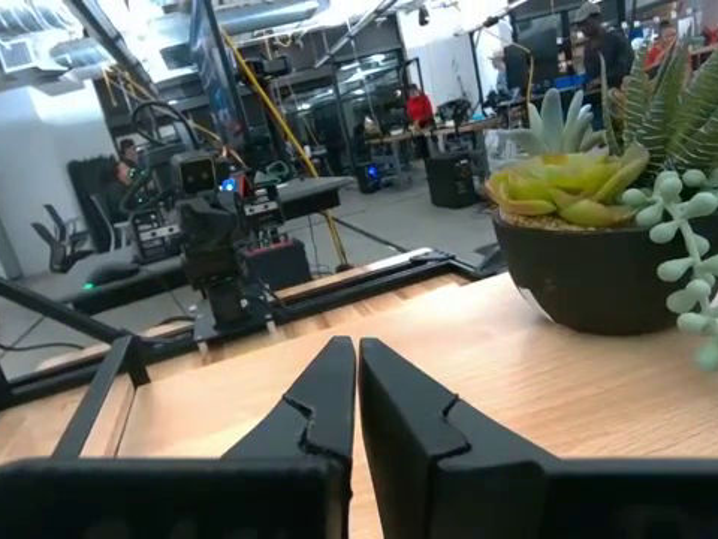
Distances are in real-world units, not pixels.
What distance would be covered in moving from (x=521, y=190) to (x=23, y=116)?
6.382 metres

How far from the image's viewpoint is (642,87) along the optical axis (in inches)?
8.85

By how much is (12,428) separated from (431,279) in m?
0.645

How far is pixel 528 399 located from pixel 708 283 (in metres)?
0.075

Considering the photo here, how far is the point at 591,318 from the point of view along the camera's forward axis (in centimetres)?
22.9

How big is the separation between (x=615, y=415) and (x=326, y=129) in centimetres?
605.3

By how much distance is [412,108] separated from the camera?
5930 mm

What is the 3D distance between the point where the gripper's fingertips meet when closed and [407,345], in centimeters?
16.0

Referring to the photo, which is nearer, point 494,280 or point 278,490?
point 278,490

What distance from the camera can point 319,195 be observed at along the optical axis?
1227 mm

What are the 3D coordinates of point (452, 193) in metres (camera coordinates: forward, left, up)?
(5.450, -1.010, 0.830)

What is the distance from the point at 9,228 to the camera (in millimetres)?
5242

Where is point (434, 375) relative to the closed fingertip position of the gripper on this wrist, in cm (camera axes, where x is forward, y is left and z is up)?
(11.9, -3.5, -3.0)

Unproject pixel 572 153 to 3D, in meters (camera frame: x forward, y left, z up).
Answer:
(0.254, -0.107, 0.058)

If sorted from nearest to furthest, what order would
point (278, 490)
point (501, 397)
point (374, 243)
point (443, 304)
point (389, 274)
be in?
point (278, 490) → point (501, 397) → point (443, 304) → point (389, 274) → point (374, 243)

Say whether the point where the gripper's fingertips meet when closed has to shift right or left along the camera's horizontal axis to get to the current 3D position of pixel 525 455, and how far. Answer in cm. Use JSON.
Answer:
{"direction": "right", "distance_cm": 2.0}

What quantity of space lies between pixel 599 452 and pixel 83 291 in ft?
3.631

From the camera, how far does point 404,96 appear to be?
596.4 cm

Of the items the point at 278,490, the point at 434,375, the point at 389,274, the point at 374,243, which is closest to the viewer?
the point at 278,490

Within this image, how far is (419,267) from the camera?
845 mm

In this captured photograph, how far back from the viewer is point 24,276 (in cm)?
541.6

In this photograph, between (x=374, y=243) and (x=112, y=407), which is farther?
(x=374, y=243)

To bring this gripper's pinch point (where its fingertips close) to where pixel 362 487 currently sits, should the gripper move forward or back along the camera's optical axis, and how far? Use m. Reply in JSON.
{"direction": "forward", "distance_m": 0.054}

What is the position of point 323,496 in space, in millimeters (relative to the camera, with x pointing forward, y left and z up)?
(35, 3, -17)

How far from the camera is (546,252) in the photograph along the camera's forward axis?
0.220m

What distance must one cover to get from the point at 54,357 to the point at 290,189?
2.396 feet
